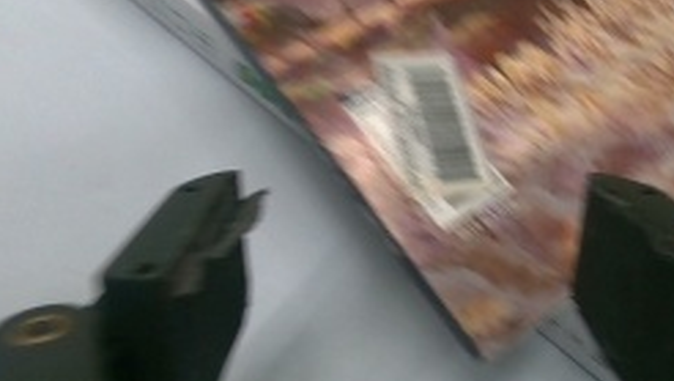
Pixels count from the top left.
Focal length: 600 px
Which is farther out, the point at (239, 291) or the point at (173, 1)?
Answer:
Comparing how far the point at (239, 291) and the point at (173, 1) are from the camera, the farther is the point at (173, 1).
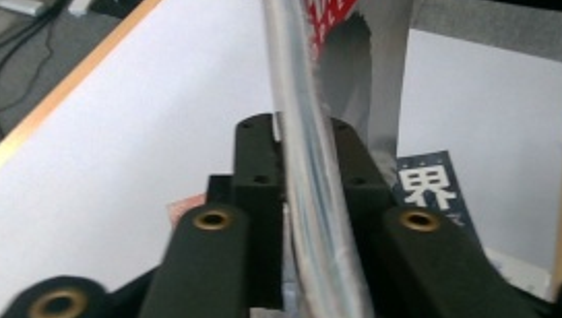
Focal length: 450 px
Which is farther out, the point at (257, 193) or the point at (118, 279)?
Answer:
Comparing how far the point at (257, 193) and the point at (118, 279) are from the camera, the farther is the point at (118, 279).
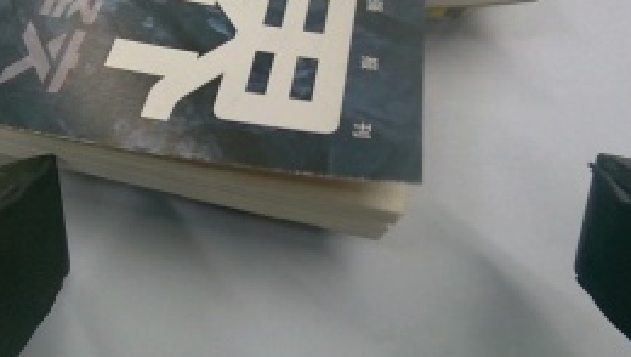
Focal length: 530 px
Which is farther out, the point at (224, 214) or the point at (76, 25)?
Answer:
Comparing how far the point at (224, 214) and the point at (76, 25) are from the camera, the farther is the point at (224, 214).
